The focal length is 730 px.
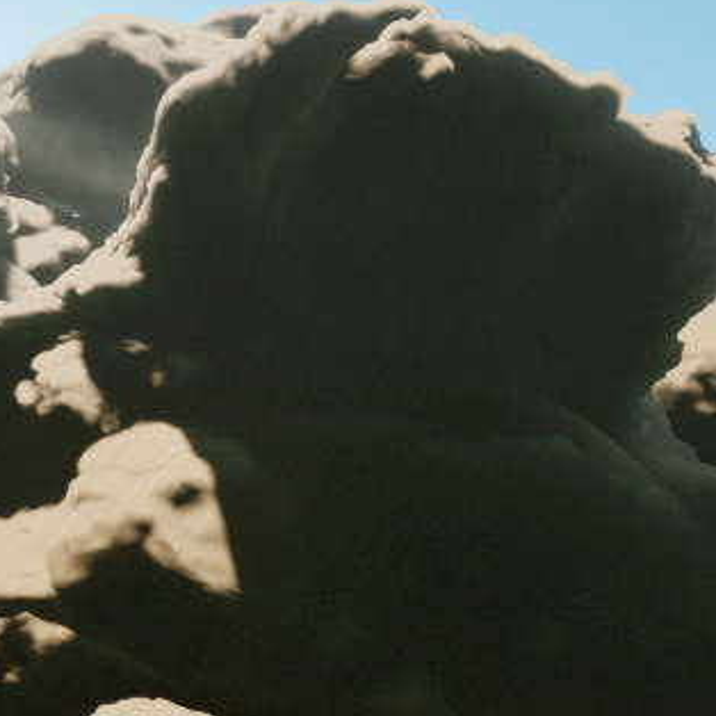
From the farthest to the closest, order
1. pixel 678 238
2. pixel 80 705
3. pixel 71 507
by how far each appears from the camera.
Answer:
1. pixel 678 238
2. pixel 71 507
3. pixel 80 705

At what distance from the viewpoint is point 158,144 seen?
41.6 m

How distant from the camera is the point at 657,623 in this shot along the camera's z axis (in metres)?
31.7

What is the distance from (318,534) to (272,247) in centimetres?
1640

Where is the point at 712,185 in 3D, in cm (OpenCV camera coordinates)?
(2237, -1071, 4896)

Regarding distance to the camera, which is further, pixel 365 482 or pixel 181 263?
pixel 181 263

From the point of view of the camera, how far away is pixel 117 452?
33.1 meters

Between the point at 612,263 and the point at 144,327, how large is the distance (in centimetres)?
2728

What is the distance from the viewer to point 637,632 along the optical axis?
31.3 m

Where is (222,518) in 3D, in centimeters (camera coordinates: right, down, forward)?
(-608, 719, 3164)

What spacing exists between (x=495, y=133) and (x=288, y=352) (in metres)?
15.6

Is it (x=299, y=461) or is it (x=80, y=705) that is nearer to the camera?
(x=80, y=705)

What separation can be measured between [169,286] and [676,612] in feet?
97.5

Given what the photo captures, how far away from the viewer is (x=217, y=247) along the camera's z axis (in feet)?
133

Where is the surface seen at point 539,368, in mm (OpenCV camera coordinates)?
(10303, 727, 42694)

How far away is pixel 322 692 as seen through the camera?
30.6 meters

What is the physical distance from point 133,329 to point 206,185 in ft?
28.5

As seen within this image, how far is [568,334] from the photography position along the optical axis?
147 ft

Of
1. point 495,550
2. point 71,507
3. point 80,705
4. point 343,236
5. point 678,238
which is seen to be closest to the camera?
point 80,705

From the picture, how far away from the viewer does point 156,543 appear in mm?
30066

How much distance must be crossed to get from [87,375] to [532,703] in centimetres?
2585

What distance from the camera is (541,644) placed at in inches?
1275
